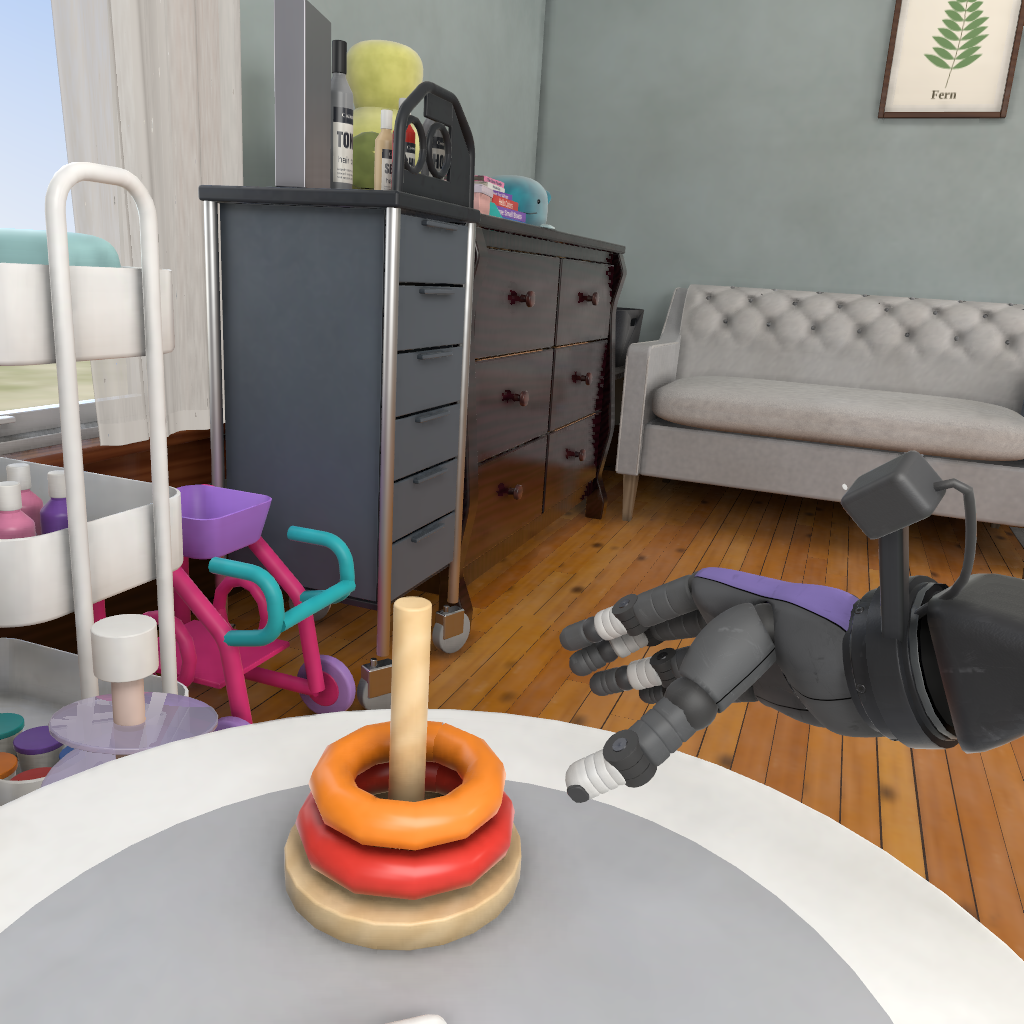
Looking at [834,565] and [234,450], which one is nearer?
[234,450]

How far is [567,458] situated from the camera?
2503 millimetres

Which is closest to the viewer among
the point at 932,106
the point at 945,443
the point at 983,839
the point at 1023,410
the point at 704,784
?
the point at 704,784

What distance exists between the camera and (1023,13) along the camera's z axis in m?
2.80

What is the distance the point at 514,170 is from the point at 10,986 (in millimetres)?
3299

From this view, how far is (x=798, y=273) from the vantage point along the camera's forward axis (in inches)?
127.26

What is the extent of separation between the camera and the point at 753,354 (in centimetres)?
308.0

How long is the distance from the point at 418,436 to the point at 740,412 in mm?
1426

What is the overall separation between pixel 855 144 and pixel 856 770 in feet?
8.05

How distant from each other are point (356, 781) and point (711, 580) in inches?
8.47

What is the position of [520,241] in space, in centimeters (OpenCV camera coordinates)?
(1.9, -60.0, 193.3)

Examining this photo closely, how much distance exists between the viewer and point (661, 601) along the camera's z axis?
43.3cm

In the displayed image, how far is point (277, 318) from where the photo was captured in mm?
1451

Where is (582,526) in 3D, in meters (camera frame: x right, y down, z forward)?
(0.225, 0.046, 2.788)

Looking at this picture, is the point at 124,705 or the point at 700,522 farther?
the point at 700,522

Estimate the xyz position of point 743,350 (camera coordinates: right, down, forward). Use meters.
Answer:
(0.820, -0.572, 3.090)

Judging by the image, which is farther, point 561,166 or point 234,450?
point 561,166

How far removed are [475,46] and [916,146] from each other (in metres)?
1.54

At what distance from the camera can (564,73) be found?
132.77 inches

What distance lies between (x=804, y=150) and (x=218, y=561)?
9.055 ft

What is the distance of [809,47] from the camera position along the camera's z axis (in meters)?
3.06

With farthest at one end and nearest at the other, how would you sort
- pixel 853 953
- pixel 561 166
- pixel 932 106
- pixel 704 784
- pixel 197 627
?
1. pixel 561 166
2. pixel 932 106
3. pixel 197 627
4. pixel 704 784
5. pixel 853 953

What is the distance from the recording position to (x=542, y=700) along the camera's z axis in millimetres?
1622
